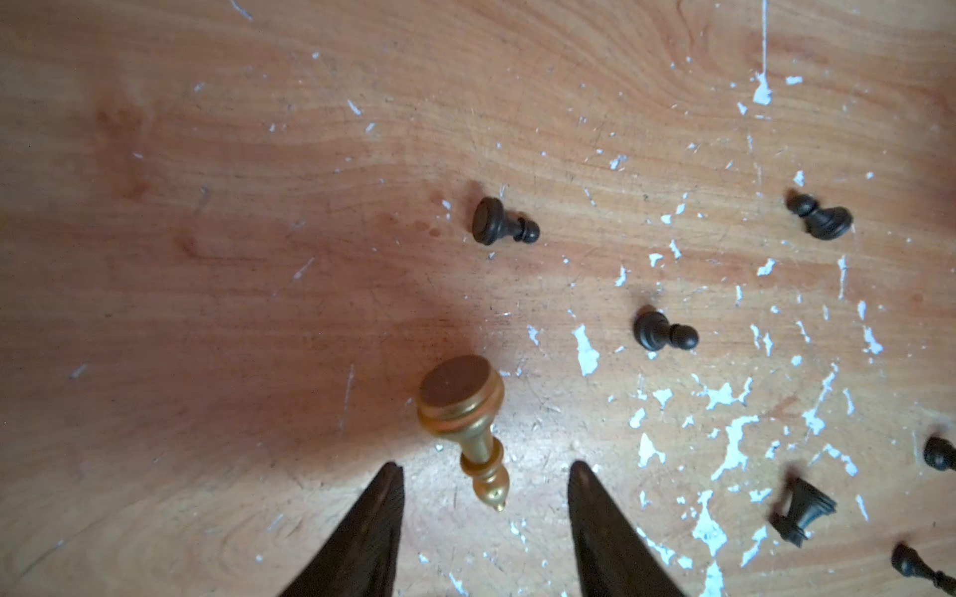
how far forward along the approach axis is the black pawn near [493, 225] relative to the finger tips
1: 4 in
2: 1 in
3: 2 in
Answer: 3: 2 in
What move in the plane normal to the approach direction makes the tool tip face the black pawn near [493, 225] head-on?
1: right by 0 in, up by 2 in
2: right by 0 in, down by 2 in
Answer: 1: right by 0 in, up by 2 in
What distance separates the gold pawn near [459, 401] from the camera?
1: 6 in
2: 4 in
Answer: 2: 4 in
